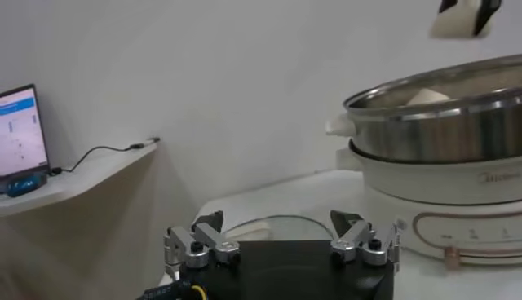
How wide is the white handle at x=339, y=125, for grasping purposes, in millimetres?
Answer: roughly 44 mm
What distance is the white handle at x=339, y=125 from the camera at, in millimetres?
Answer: roughly 417 mm
